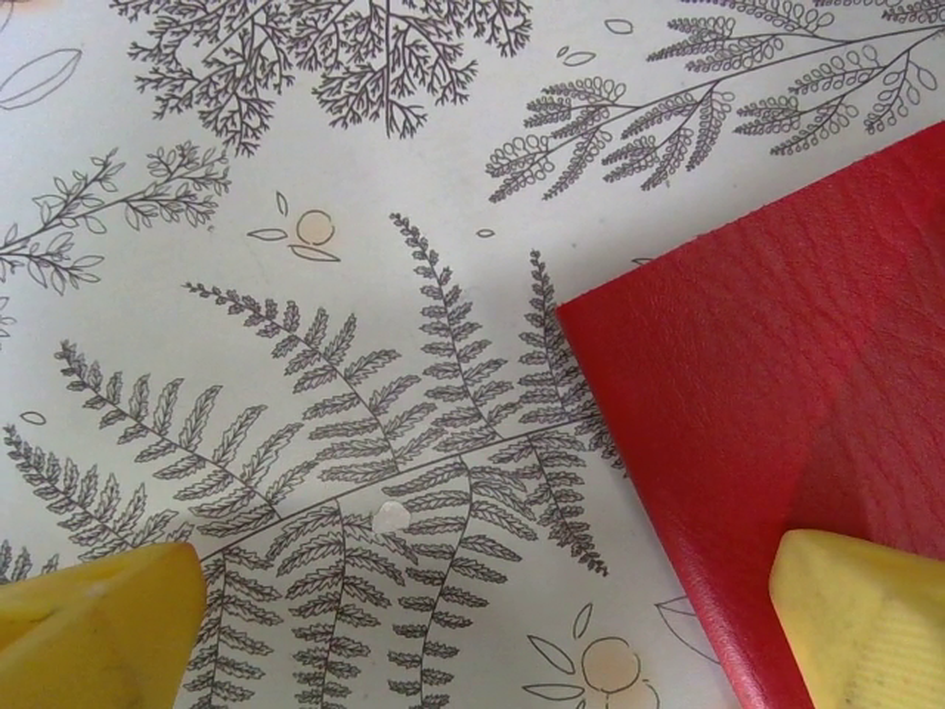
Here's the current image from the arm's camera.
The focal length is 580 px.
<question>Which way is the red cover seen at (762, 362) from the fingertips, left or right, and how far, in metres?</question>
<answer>Right: 0.046 metres</answer>
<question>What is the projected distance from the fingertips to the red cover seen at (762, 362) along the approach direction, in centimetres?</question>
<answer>1.7 centimetres</answer>
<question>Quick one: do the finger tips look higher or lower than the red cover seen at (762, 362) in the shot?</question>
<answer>Lower</answer>
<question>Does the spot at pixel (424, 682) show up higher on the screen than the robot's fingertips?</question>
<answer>No</answer>
